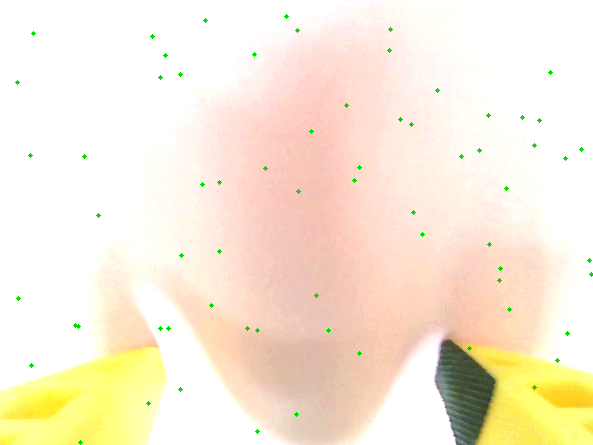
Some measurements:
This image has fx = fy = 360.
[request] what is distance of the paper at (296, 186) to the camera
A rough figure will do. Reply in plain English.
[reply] The distance from the camera to the paper at (296, 186) is 7cm.
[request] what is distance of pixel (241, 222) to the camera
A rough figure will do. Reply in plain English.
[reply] The depth at pixel (241, 222) is 8cm.
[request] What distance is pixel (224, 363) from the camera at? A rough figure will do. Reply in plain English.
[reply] The distance from the camera to pixel (224, 363) comes out to 9cm.
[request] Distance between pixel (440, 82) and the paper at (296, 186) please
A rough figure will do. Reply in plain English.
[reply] Straight-line distance, pixel (440, 82) to the paper at (296, 186): 3cm.
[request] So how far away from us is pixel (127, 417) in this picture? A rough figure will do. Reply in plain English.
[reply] Seen from the camera, pixel (127, 417) lies at a depth of 7cm.
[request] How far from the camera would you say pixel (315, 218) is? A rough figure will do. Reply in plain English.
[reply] The image puts pixel (315, 218) at a depth of 8cm.
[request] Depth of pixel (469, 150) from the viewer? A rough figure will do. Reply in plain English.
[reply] Pixel (469, 150) appears at a camera distance of 7cm.
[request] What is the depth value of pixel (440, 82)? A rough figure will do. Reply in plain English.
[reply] The z-distance from the camera to pixel (440, 82) is 7cm.
